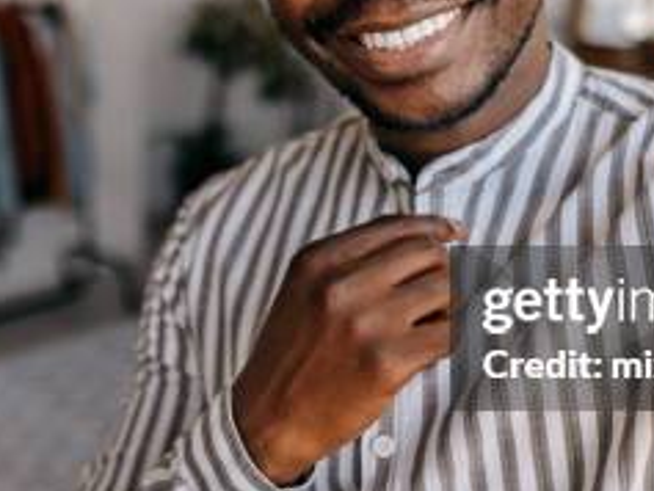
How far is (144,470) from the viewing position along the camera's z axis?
102 cm

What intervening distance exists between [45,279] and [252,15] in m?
1.69

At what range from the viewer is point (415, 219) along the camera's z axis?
678 mm

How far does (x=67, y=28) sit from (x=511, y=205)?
347cm

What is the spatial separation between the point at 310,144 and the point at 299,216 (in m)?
0.10

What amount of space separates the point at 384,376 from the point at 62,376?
10.8ft

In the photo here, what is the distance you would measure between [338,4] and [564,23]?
4.83m

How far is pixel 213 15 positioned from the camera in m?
5.19

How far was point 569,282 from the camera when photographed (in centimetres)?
86

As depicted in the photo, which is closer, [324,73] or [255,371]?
[255,371]

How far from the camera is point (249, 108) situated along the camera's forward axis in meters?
5.87

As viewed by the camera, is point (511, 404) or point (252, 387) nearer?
point (252, 387)

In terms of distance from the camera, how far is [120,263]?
4495 mm

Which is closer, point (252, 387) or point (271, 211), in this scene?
point (252, 387)

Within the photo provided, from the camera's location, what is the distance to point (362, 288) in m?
0.65

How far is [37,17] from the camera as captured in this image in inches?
157

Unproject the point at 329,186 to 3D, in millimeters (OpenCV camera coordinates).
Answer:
(2, -60, 1047)

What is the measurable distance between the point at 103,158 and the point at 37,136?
2.39 ft

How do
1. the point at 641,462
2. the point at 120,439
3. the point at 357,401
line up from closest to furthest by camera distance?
the point at 357,401 < the point at 641,462 < the point at 120,439

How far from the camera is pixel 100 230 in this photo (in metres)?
4.74

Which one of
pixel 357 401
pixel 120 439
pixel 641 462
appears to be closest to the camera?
pixel 357 401

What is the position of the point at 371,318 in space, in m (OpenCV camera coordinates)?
(0.03, 0.04, 0.65)

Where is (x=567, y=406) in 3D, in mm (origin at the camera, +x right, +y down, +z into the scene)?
(189, 126, 850)
